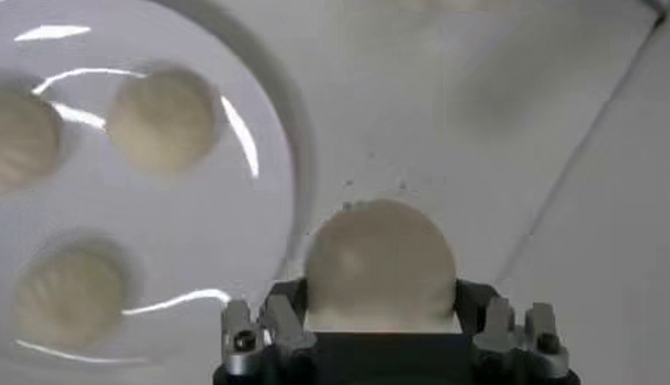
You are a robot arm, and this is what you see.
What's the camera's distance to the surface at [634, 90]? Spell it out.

forty-eight centimetres

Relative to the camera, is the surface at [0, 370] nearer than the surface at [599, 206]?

yes

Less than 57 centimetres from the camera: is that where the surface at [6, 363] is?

yes

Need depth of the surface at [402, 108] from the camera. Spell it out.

forty-four centimetres

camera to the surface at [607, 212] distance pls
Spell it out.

fifty centimetres

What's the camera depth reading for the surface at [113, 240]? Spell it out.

forty-two centimetres

